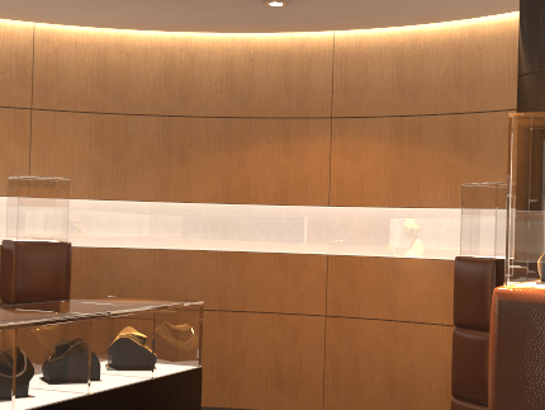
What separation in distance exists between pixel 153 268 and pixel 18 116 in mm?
1724

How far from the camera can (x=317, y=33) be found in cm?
954

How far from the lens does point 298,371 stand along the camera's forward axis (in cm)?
950

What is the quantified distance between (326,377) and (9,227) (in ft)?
9.46

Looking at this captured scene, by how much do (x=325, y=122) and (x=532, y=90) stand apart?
3.08 meters

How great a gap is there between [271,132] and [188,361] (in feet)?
12.2

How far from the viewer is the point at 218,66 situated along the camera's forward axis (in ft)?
31.9

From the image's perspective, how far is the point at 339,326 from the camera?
9.39 m

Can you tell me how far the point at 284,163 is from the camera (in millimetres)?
9595

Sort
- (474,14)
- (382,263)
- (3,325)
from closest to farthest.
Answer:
(3,325)
(474,14)
(382,263)

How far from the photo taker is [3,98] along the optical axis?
9.34 metres

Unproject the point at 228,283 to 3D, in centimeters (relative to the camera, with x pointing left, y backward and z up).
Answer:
(38, -966, -68)

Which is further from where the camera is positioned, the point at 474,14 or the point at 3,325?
the point at 474,14

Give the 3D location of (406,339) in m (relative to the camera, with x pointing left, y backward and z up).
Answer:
(-1.08, -9.08, -1.08)

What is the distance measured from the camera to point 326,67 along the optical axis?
951cm

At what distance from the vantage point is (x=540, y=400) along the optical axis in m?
3.16

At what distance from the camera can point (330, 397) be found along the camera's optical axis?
9398 millimetres

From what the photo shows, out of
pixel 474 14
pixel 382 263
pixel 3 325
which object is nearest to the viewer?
pixel 3 325

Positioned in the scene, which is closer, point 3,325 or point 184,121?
point 3,325

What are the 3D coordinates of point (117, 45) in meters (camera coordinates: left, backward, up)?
(1.34, -9.67, 1.38)

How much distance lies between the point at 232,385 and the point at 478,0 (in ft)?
12.6

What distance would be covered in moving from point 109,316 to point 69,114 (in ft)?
14.6

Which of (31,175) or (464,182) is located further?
(31,175)
